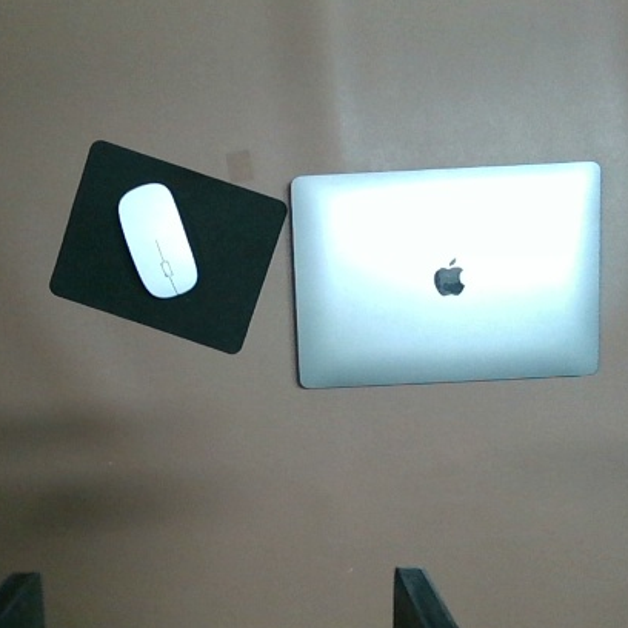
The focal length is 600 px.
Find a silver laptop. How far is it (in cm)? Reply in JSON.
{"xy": [444, 274], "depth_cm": 59.0}
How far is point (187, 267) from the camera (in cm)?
58.5
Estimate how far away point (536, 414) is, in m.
0.609
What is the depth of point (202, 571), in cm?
63.9
